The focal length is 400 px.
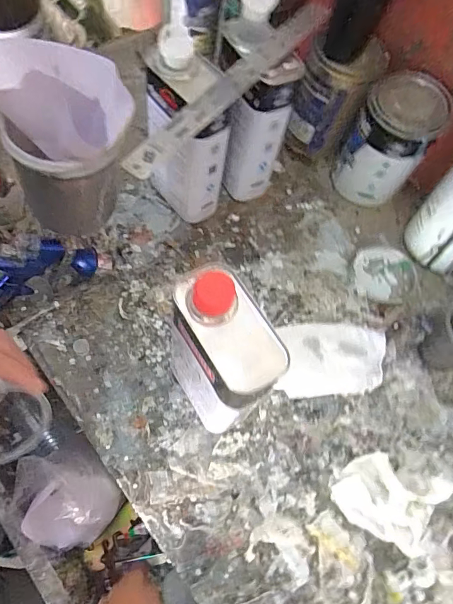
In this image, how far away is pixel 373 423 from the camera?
50.1cm

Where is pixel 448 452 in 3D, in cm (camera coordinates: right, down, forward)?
(26.8, 19.0, 50.2)

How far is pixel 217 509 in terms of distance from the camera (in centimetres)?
42.2

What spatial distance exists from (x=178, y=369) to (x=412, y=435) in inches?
11.78

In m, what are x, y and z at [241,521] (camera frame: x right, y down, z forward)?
(0.016, 0.249, 0.420)

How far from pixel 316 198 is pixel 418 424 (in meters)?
0.363

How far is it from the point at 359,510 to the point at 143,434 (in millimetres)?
261

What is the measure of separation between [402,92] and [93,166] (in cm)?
44.7

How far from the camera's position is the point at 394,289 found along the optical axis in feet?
1.980

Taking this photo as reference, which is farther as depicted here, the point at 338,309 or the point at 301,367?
the point at 338,309

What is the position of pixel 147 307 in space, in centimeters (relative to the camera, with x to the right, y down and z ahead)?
(-10.9, 1.2, 53.0)

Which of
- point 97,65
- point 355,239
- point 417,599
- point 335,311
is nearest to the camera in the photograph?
point 97,65

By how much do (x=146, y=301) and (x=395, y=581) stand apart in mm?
439

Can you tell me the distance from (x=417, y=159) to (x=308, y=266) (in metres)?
0.192

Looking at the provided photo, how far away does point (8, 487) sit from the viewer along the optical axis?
0.456 metres

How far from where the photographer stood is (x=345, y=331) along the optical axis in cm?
53.4

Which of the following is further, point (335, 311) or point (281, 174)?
point (281, 174)

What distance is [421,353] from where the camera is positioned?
0.567 m

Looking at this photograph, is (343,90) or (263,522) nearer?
(263,522)

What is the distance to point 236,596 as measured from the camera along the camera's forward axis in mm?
389

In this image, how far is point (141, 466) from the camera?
43.4cm

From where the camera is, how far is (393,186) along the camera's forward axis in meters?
0.651

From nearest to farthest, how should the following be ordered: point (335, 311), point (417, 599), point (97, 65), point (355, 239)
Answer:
1. point (97, 65)
2. point (417, 599)
3. point (335, 311)
4. point (355, 239)
